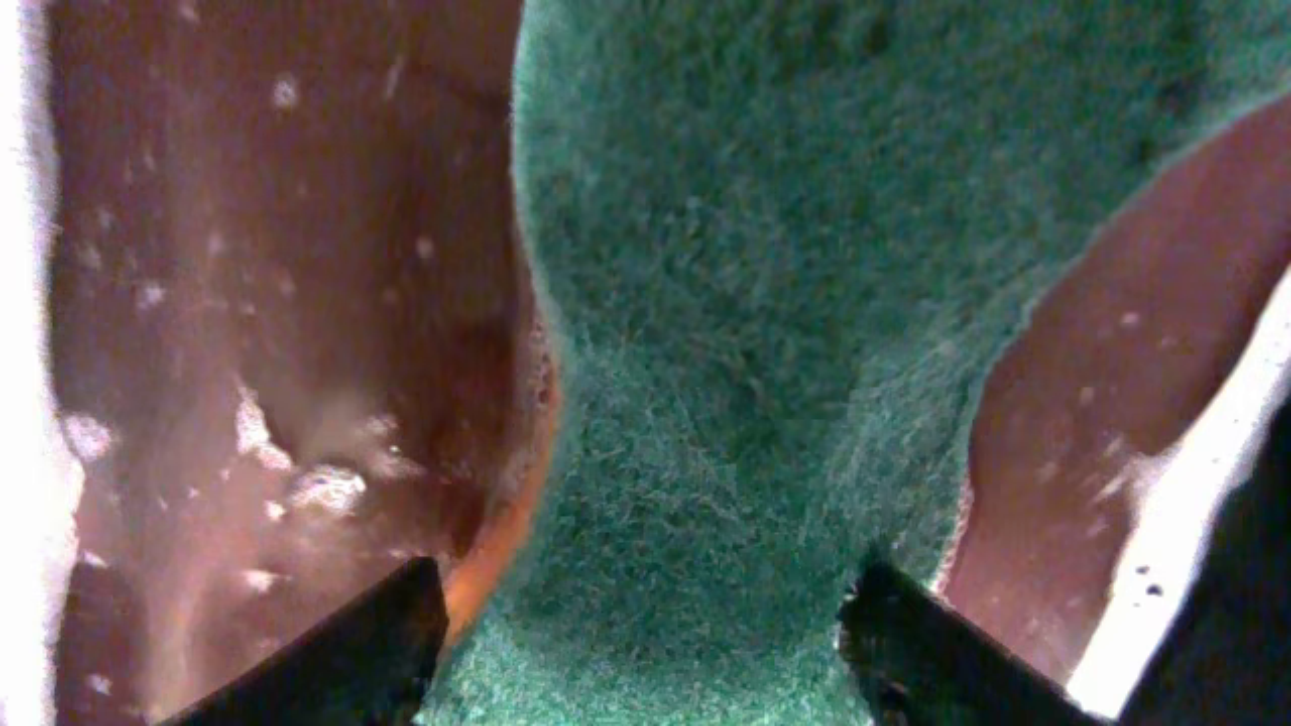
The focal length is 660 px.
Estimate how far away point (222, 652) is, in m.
0.10
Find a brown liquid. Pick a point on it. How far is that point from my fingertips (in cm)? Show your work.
Where the fingertips would meet: pixel (643, 596), depth ≈ 9.5 cm
Brown liquid: pixel (263, 303), depth ≈ 8.6 cm
Forward = object depth - fingertip depth = 8.6 - 9.5 = -0.9 cm
Right of the fingertips ≈ -5.0 cm
Down from the fingertips ≈ -4.2 cm
Straight-line distance = √(forward² + right² + down²) = √((-0.9)² + (-5.0)² + (-4.2)²) = 6.6 cm
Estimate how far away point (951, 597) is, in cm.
10.8
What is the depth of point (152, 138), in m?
0.08
